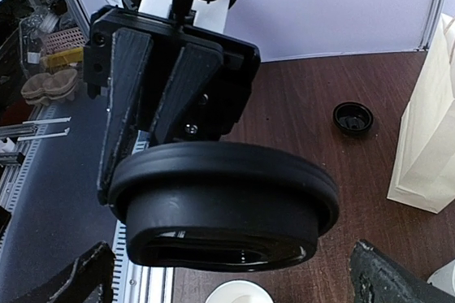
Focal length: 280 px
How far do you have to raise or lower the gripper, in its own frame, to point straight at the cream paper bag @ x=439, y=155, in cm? down: 8.5 centimeters
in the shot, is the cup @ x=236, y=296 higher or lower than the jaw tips lower
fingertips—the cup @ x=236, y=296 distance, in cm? 26.4 centimeters
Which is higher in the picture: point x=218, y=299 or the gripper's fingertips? the gripper's fingertips
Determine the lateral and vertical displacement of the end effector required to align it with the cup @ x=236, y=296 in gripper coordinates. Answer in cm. right: 0.8 centimeters, then down: 23.7 centimeters
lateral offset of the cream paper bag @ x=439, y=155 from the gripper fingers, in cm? right: 29.0 centimeters
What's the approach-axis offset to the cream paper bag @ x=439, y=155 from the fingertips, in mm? 192 millimeters
